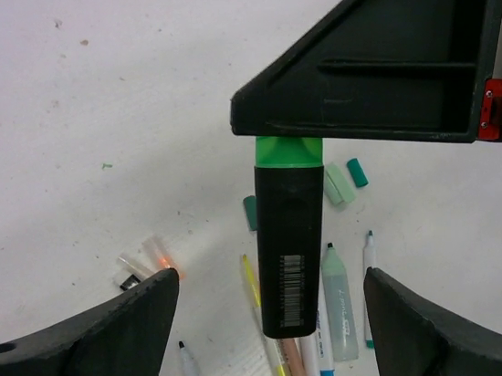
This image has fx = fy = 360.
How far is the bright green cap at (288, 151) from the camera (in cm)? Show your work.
Actual size ≈ 2.4 cm
Edge pixels: (256, 151), (321, 151)
Size in pixels = 321 − 256 = 65 px
Depth = focal length × actual size ÷ size in pixels = 360 × 2.4 ÷ 65 = 13.3 cm
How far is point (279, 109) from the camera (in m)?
0.118
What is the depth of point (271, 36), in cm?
40.6
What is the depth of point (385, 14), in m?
0.113
